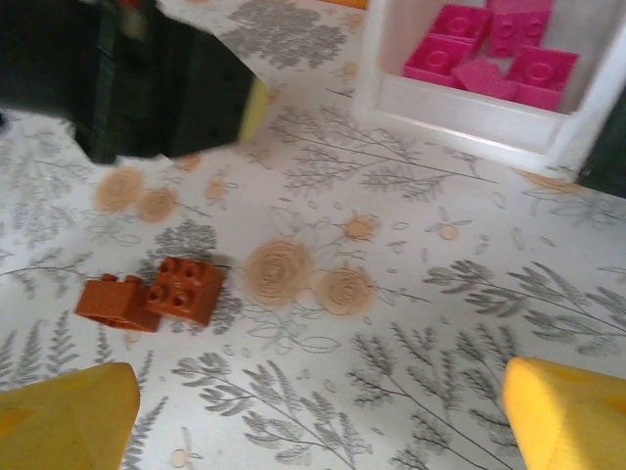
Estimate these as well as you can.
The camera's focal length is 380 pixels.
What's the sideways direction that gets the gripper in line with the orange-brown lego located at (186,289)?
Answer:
left
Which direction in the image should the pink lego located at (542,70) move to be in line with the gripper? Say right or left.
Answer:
left
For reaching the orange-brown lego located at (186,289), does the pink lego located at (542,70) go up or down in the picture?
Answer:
down
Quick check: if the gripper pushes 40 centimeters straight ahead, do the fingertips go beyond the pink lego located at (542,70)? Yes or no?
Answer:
yes
